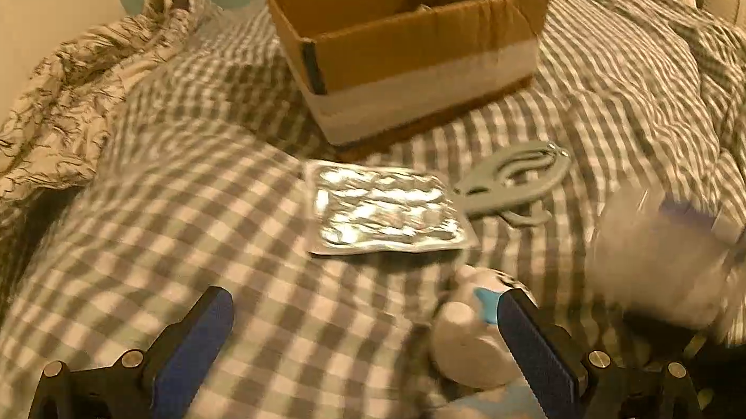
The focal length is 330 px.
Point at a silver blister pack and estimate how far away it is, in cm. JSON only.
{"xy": [360, 210], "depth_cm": 17.8}
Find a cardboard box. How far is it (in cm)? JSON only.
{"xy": [398, 40], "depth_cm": 18.9}
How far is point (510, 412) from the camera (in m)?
0.101
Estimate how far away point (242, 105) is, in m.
0.288
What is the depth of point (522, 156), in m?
0.225
